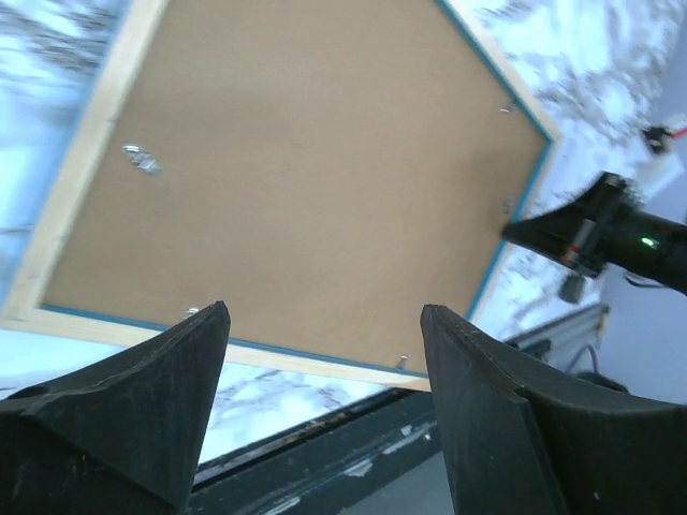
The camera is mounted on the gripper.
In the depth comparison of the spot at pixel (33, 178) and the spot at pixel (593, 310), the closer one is the spot at pixel (33, 178).
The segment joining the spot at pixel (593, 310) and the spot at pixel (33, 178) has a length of 85 centimetres.
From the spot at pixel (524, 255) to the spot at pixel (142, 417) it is 55 centimetres.
